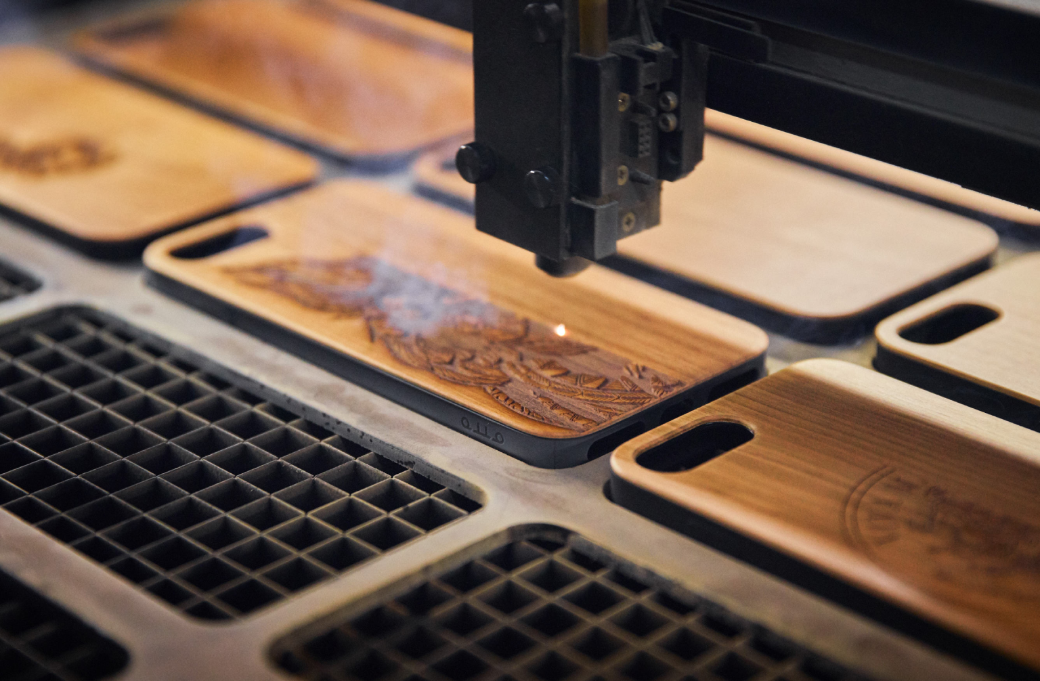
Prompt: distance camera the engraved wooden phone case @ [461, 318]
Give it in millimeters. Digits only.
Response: 456

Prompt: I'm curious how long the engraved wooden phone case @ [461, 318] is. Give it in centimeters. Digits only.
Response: 14.6

